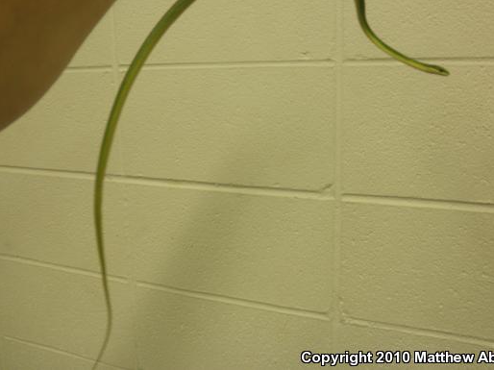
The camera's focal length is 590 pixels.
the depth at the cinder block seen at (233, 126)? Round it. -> Close to 102 cm.
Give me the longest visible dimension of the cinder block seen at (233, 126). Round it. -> 36 cm or so.
